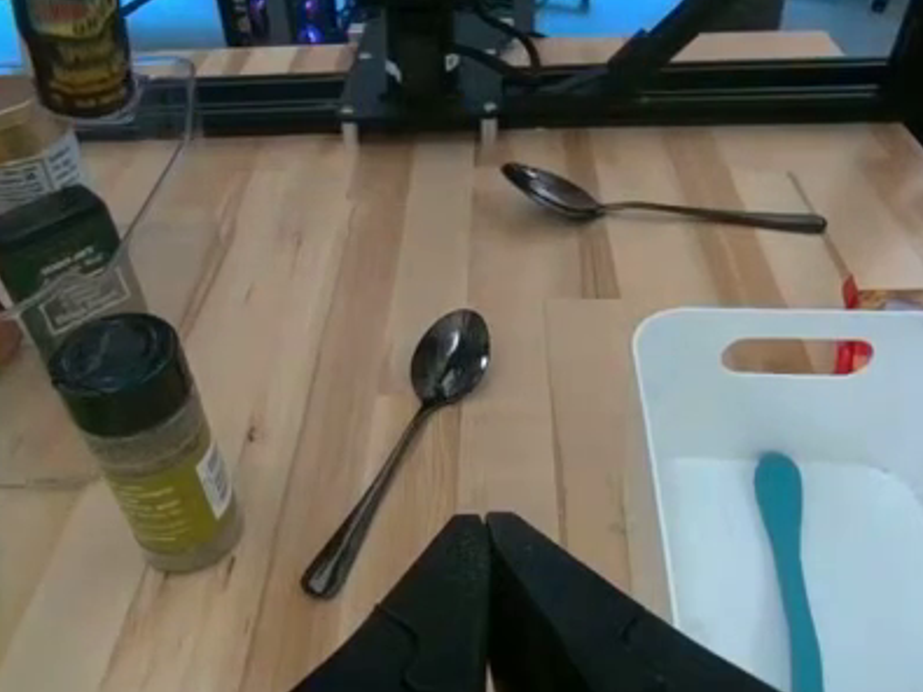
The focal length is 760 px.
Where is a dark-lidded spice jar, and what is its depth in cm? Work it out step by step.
Position in the image: (120, 368)
Endpoints: (103, 467), (202, 414)
Size in pixels = sqrt((202 - 103)^2 + (467 - 414)^2) = 112 px
Real size: about 3.9 cm
Distance = focal length * real size / size in pixels = 760 * 3.9 / 112 = 26.5 cm
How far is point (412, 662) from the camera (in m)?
0.064
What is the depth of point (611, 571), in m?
0.308
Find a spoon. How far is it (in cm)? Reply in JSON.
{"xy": [452, 354], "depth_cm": 37.9}
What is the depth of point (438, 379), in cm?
37.6
